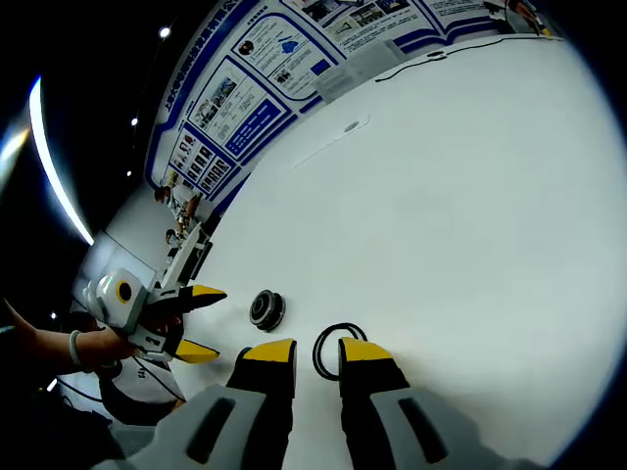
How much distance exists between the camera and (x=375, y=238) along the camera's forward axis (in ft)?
0.589

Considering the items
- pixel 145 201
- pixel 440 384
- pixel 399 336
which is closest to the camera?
pixel 440 384

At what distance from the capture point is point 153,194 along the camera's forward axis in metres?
3.496

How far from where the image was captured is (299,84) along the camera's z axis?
5.435 ft

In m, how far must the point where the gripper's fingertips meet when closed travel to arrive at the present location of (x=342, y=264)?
0.078

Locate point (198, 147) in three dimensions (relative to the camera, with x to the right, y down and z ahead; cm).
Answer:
(-178.3, -142.2, 250.2)

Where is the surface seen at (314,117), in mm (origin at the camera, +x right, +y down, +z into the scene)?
(-11, -563, 820)

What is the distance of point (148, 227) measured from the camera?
11.011ft

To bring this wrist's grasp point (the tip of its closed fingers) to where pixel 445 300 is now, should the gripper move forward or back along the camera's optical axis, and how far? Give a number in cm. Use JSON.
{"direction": "back", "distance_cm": 1.8}

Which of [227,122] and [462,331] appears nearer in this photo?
[462,331]

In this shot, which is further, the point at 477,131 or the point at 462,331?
the point at 477,131

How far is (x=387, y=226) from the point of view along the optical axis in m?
0.177

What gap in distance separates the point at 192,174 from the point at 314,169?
3.556m

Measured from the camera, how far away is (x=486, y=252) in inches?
3.97

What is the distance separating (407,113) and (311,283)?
0.316 m

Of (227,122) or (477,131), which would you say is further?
(227,122)

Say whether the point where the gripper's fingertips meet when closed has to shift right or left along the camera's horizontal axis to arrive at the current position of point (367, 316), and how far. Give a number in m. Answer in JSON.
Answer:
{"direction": "right", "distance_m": 0.032}

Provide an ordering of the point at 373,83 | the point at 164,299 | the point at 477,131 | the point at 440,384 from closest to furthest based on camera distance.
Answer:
the point at 440,384 < the point at 477,131 < the point at 164,299 < the point at 373,83

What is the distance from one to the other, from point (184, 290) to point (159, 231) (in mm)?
4594

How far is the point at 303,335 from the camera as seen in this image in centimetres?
17.0

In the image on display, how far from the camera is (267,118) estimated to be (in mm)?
2051

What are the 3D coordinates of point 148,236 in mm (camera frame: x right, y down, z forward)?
(-3591, -123, 3333)

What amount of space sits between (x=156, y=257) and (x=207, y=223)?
2.493 metres

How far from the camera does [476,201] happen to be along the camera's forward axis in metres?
0.123

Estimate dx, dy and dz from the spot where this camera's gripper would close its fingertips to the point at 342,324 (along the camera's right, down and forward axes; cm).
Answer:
(1.5, 0.0, 2.0)

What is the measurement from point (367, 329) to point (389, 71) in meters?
0.922

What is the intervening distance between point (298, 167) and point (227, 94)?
88.71 inches
